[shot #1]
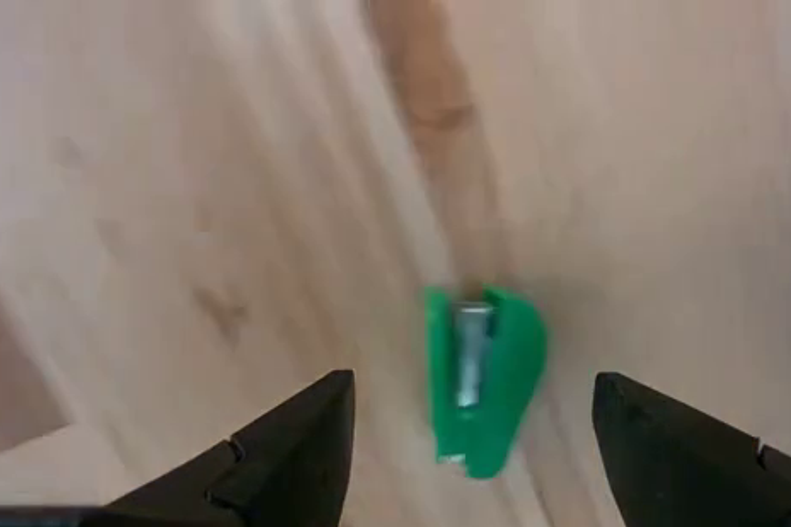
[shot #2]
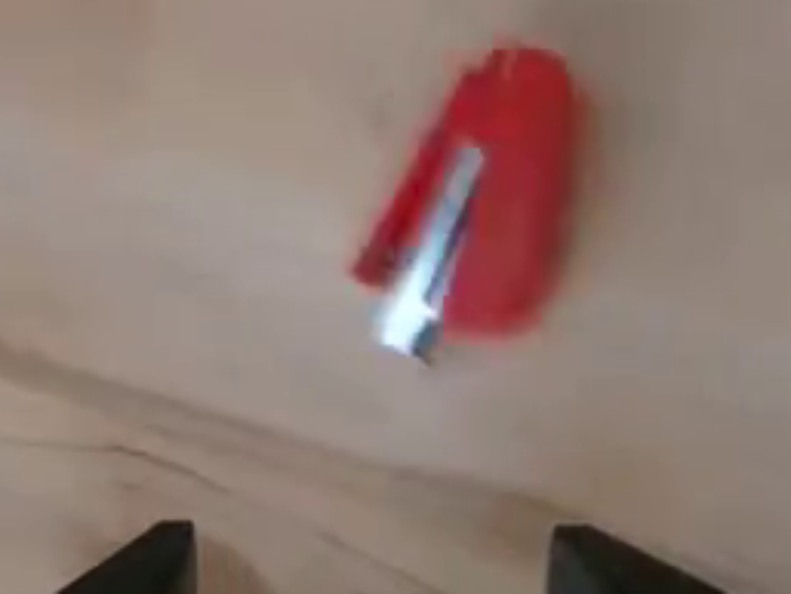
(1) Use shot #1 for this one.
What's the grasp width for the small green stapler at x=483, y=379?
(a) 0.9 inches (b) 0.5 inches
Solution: (a) 0.9 inches
